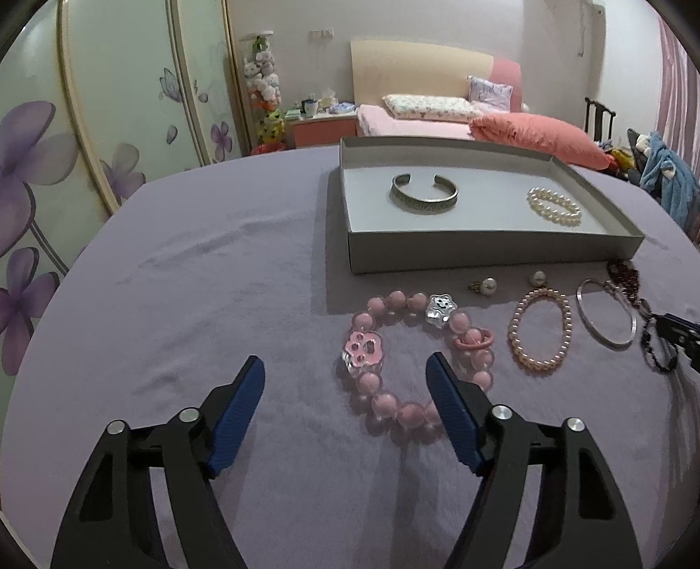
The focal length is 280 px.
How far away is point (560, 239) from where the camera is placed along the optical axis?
0.163 metres

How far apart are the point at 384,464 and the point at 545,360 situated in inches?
4.34

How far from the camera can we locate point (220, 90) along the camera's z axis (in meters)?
1.323

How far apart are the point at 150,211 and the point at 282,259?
0.800 ft

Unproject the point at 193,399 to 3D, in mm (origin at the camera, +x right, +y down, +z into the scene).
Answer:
(-85, 63, 125)

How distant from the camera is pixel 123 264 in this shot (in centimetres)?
21.4

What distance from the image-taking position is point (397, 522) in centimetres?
8.4

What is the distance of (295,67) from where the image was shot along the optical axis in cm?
156.1

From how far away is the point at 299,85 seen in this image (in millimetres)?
1670

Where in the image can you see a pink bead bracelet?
[398, 301]

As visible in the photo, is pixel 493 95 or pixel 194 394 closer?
pixel 194 394

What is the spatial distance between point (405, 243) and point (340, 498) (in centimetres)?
14.2

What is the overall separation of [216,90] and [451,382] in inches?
76.24

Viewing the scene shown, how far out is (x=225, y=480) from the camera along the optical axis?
97mm

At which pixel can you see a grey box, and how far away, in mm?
(481, 253), 173 mm

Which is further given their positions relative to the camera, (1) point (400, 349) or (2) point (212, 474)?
(1) point (400, 349)

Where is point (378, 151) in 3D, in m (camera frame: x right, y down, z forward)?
(0.034, -0.161, 0.307)

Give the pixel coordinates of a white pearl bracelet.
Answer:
(555,208)

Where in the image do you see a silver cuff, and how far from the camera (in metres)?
(425, 195), 0.254 metres

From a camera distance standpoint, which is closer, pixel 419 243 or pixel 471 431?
pixel 471 431

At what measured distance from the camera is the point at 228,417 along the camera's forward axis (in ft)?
0.242

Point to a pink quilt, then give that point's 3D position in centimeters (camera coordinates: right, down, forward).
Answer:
(539, 134), at (87.0, -68.6, 90.5)
